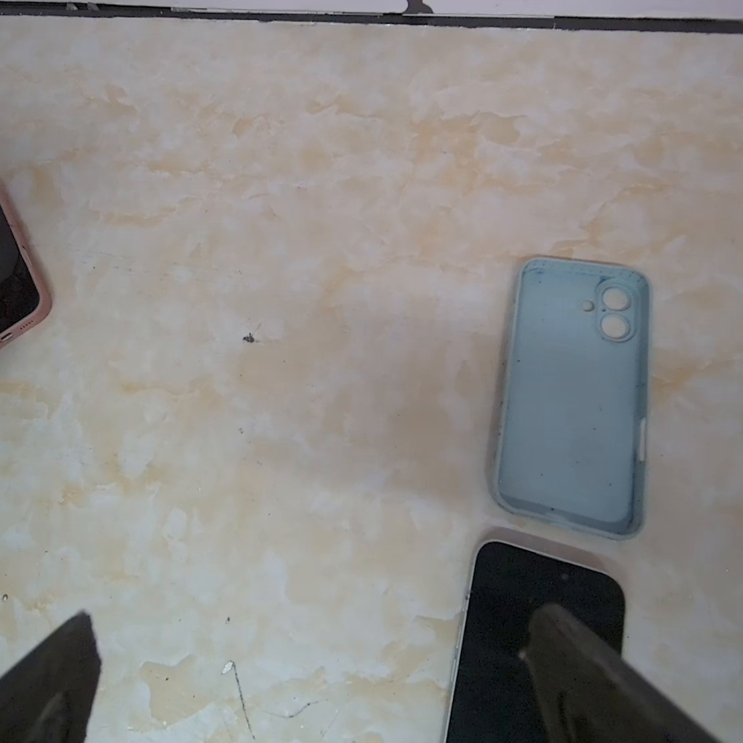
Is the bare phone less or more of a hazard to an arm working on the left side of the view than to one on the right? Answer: Less.
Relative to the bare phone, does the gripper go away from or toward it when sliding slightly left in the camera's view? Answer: Away from.
